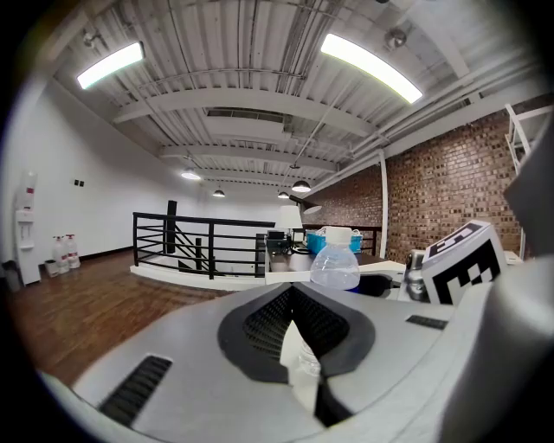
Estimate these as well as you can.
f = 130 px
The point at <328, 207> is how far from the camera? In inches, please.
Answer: 161.1 in
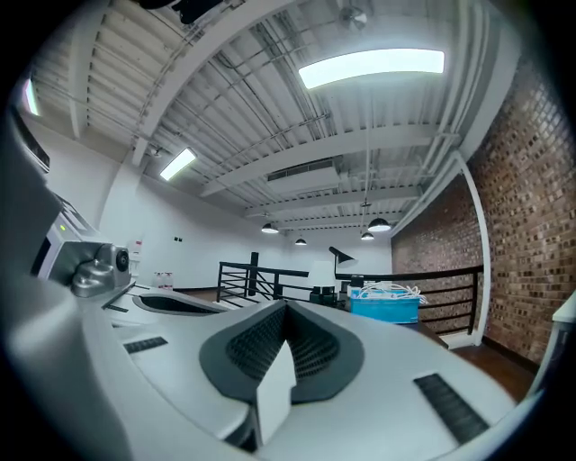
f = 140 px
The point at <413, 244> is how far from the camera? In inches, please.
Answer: 115.3 in
